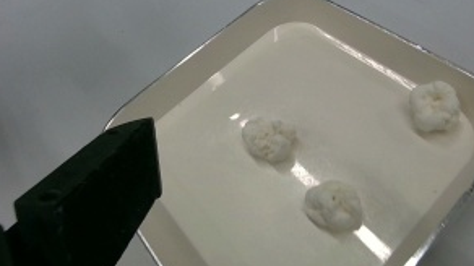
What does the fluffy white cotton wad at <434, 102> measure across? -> 2.0 centimetres
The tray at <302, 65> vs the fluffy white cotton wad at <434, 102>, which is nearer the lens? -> the fluffy white cotton wad
